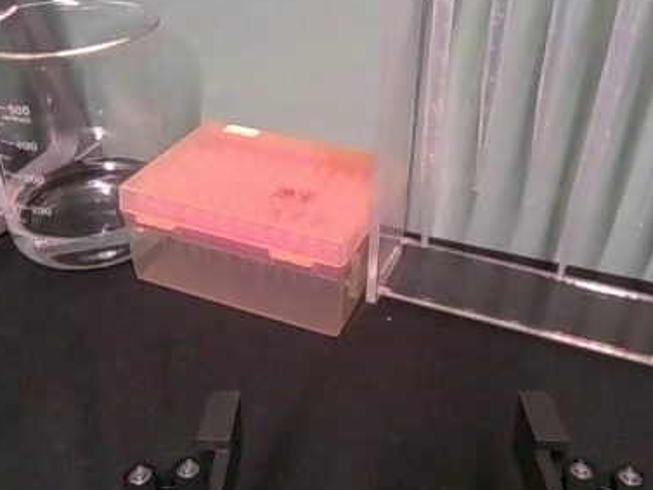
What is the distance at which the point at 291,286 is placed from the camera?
1.017 feet

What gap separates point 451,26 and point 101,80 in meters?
0.16

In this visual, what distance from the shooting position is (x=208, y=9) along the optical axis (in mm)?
360

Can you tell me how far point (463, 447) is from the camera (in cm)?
26.6

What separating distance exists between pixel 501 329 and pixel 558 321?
1.14 inches

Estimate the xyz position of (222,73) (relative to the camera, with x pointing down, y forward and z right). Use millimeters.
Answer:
(-96, 378, -58)

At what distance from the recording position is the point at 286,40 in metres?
0.35

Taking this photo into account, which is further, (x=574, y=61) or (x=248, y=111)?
(x=248, y=111)

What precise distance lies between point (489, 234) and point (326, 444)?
15.9cm

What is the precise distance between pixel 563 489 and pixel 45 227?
27.7 centimetres

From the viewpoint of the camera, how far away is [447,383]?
293 millimetres

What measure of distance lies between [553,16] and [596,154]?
2.78 inches

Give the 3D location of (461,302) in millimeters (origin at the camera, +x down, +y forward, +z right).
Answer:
(28, 336, 66)

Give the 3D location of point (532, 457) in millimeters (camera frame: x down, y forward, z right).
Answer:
(46, 150, 45)

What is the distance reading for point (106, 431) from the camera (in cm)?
27.2

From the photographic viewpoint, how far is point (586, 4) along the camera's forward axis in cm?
28.7

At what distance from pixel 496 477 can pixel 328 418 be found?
6.8 centimetres

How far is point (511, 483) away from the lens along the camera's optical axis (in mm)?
253

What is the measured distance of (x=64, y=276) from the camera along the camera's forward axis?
1.153 feet

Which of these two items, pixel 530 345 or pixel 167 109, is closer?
pixel 530 345

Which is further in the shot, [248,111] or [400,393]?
[248,111]
